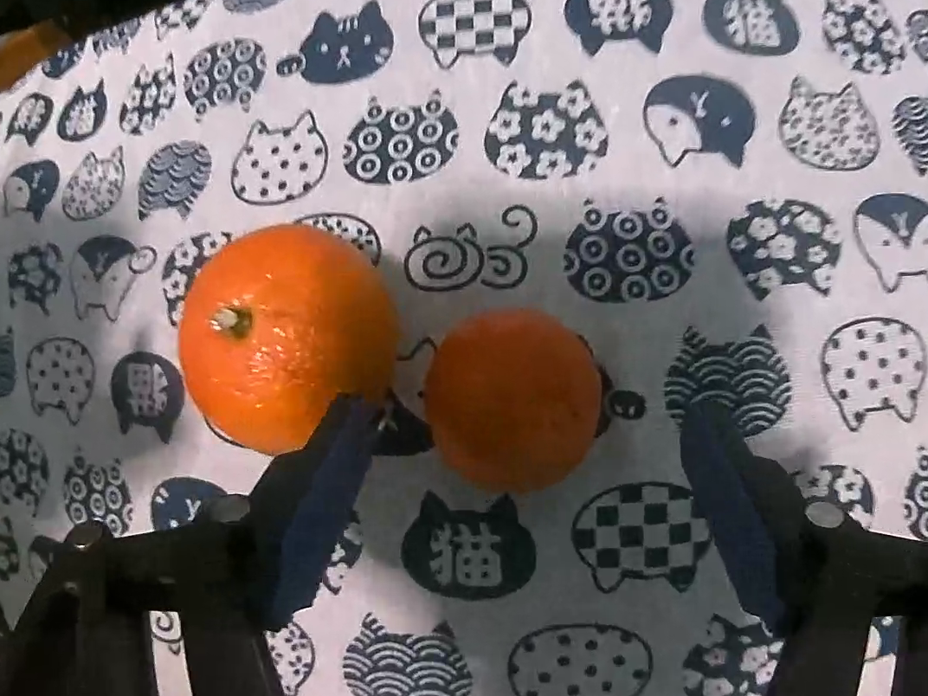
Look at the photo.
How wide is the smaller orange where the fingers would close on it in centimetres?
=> 4.3
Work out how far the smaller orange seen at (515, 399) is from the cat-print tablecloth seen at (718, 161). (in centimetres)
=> 10.6
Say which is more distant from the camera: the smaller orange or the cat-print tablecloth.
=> cat-print tablecloth
